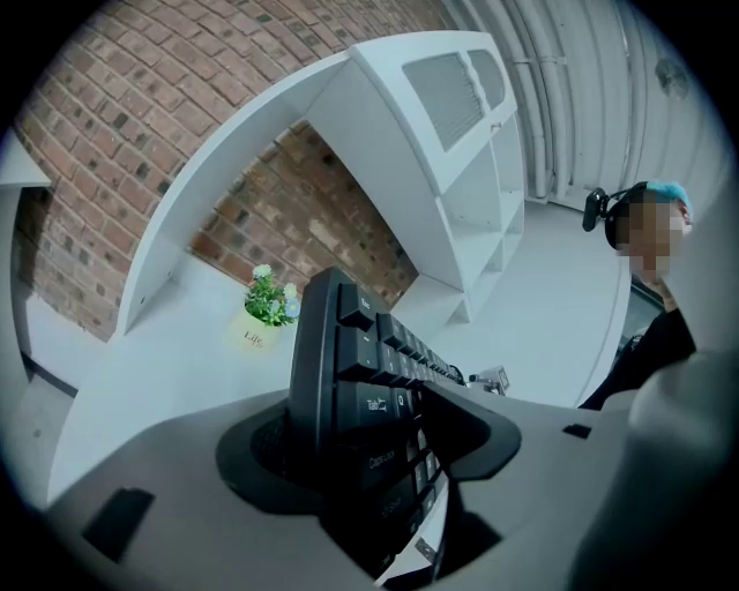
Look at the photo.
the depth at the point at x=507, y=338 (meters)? 0.800m
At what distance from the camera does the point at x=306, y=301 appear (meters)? 0.099m
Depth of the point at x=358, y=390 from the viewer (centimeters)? 7.3cm
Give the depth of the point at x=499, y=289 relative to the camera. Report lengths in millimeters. 937mm
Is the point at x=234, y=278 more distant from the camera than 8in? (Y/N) Y
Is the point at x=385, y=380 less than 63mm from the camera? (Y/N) N
